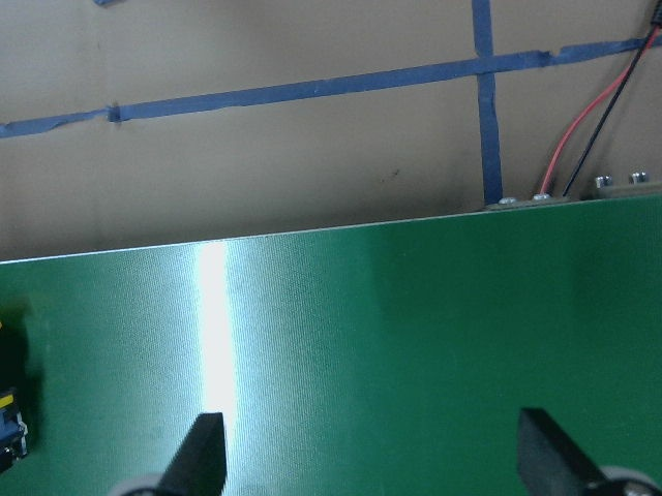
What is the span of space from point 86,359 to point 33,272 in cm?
5.4

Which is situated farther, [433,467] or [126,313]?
[126,313]

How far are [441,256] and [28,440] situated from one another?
237 mm

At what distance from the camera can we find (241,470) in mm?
236

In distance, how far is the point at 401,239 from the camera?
0.720ft

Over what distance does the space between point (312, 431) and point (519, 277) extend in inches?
4.73

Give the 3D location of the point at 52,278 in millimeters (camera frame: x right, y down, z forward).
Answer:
(-146, 16, 250)

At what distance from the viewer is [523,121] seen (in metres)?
0.278

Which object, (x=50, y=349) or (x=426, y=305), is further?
(x=50, y=349)

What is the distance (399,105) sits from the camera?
0.289 meters

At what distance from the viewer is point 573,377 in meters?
0.211

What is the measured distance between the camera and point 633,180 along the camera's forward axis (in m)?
0.268

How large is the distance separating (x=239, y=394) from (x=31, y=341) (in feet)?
0.385

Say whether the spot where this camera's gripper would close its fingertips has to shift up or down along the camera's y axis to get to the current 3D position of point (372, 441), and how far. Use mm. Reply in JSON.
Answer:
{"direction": "down", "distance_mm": 33}

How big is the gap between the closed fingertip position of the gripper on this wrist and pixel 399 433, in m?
0.072

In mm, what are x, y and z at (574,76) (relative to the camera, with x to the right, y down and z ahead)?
(137, -97, 273)

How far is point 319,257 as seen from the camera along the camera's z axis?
22.7cm

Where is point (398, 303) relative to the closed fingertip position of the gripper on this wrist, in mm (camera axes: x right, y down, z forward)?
(19, -32, 63)

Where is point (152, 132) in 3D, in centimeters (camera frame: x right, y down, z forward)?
(-11.8, -7.6, 31.5)

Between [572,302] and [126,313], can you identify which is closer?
[572,302]

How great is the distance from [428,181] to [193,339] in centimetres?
16.0

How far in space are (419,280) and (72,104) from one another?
264mm

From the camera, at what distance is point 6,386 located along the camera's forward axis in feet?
0.844

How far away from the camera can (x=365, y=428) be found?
226mm

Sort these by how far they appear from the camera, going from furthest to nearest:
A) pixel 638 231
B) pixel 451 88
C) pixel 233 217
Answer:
pixel 233 217
pixel 451 88
pixel 638 231

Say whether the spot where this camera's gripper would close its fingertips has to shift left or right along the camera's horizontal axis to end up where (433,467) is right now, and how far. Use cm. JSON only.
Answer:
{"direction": "right", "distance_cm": 3.4}

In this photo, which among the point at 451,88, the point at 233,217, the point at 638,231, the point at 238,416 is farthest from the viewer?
the point at 233,217
